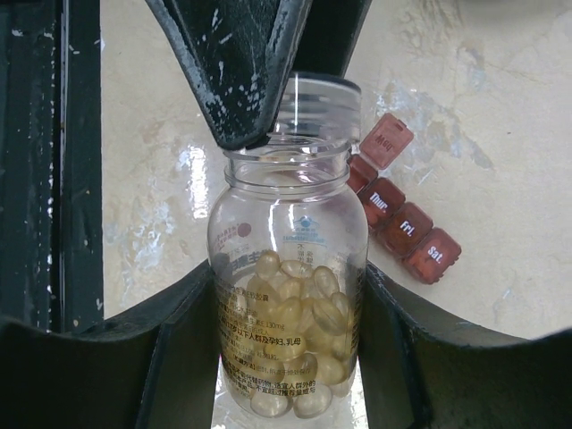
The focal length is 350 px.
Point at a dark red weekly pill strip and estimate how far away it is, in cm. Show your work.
Position in the image: (399, 225)
Edge pixels: (369, 133), (432, 283)
Size in the image = √((432 − 369)² + (283 − 133)²) = 163 px
True size ≈ 12.3 cm
Distance from the camera = focal length × true size / size in the image = 350 × 12.3 / 163 = 26.4 cm
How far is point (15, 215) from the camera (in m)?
0.292
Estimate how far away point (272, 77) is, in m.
0.073
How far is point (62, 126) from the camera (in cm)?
31.2
